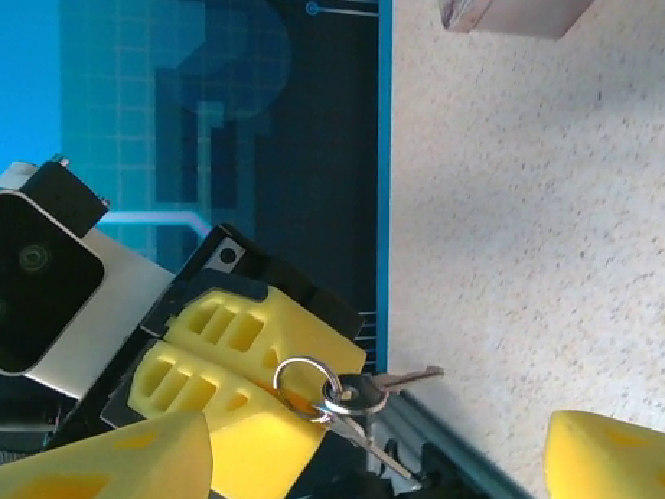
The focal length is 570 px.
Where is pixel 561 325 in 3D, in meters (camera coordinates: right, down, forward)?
(0.164, 0.054, 0.396)

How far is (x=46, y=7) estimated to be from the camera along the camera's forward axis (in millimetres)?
700

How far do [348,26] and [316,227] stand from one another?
0.946 feet

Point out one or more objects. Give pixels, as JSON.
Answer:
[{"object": "ring", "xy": [297, 381]}]

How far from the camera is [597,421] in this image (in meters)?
0.08

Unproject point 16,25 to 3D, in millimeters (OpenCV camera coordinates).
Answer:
(-383, -273, 695)

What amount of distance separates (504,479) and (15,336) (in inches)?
16.60

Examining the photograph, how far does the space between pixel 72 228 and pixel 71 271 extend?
0.01 meters

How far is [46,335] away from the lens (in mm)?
180

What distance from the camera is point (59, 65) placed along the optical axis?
0.71 metres

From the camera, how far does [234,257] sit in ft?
0.71

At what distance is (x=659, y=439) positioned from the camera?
7.6 cm

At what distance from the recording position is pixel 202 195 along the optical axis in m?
0.76

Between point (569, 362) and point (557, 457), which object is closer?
point (557, 457)

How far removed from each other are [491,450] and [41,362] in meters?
0.42

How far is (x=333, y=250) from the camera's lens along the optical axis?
812 mm

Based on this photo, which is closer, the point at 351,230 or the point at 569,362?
the point at 569,362

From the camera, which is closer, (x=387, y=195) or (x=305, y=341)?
(x=305, y=341)
